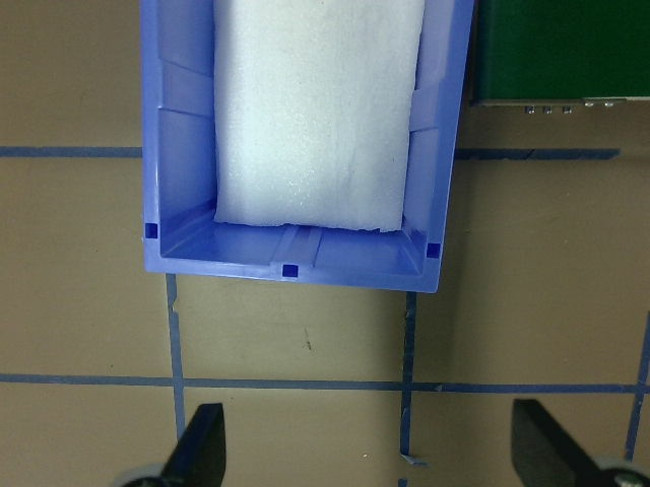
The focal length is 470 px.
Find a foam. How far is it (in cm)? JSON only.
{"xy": [315, 75], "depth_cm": 38.3}
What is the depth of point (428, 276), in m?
0.318
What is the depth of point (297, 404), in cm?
49.5
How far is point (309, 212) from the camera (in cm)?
40.9
